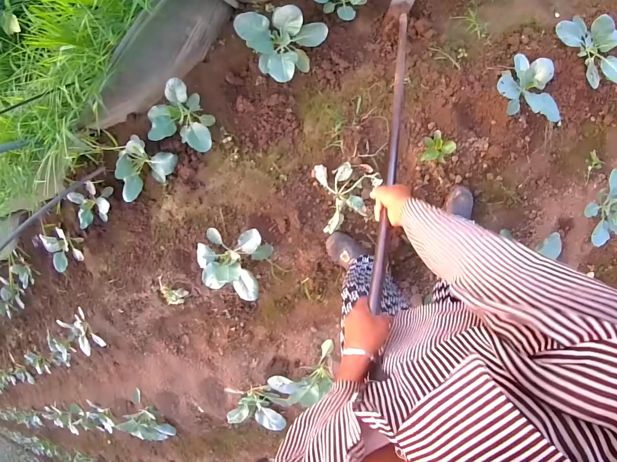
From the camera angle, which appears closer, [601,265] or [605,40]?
[605,40]

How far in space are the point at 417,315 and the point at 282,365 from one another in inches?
39.81

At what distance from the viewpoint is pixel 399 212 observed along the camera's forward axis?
1.886 feet

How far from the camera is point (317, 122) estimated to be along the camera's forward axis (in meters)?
1.189

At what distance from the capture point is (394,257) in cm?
122.3

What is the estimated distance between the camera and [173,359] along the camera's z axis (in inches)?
58.79

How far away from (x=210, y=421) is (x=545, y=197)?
194.8 centimetres

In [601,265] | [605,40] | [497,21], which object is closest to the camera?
[605,40]

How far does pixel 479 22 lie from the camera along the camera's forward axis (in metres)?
0.921

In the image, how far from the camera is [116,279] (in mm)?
1447

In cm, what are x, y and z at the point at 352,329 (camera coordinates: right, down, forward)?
(6.8, 16.1, 50.8)

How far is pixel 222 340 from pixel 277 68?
117.6 centimetres

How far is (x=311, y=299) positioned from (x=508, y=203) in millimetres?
879

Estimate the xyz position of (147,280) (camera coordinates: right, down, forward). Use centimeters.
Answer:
(-77.6, 25.7, 141.7)

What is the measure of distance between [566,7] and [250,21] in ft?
4.282

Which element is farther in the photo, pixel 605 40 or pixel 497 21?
pixel 497 21

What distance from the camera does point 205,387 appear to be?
1479mm

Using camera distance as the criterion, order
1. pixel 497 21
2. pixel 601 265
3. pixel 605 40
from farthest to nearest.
pixel 601 265
pixel 497 21
pixel 605 40

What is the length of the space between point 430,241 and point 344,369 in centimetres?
23.6

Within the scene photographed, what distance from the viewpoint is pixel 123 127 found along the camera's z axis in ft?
4.167

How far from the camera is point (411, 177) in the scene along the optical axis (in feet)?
3.648

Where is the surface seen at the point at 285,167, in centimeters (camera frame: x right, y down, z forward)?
(-9.0, -24.3, 124.3)
